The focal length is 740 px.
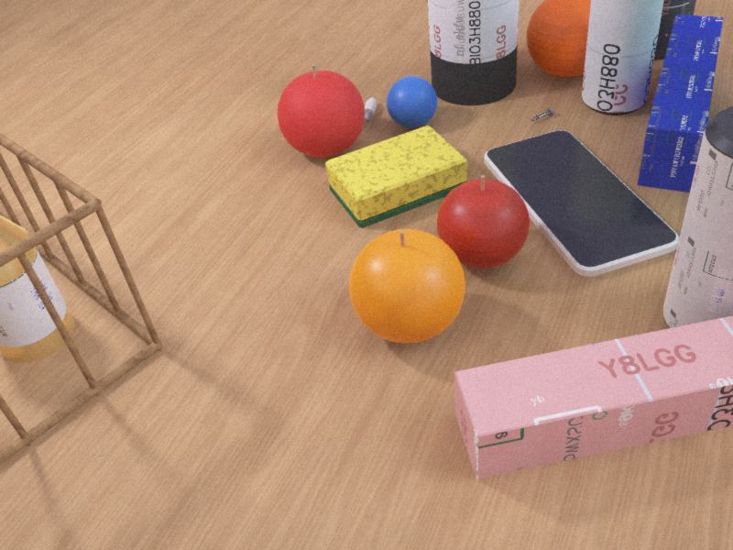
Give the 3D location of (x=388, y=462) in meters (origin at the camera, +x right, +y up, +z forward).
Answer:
(0.011, -0.099, 0.395)

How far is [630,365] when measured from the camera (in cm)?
37.7

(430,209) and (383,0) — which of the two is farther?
(383,0)

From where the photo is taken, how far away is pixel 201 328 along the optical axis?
1.586ft

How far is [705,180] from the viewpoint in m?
0.365

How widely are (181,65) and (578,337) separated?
521mm

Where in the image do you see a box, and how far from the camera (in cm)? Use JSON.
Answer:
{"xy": [681, 104], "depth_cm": 52.8}

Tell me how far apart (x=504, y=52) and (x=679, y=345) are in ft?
1.090

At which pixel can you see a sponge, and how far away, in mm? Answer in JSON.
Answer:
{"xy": [396, 175], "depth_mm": 539}

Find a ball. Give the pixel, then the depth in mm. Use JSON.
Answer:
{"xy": [411, 102], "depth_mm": 604}

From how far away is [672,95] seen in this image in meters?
0.537

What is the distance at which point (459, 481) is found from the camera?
1.252ft

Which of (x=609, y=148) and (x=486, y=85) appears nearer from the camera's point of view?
(x=609, y=148)

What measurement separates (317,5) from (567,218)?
469mm

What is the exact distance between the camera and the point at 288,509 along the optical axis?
1.248ft

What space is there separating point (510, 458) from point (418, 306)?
0.313 feet

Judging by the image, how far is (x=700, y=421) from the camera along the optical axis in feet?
1.247

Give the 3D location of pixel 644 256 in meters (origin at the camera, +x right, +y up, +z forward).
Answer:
(0.180, 0.012, 0.482)

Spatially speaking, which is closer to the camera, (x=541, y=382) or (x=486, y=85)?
(x=541, y=382)

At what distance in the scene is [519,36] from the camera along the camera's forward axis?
739 millimetres

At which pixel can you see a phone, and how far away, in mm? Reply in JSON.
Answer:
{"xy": [581, 203], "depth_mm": 523}
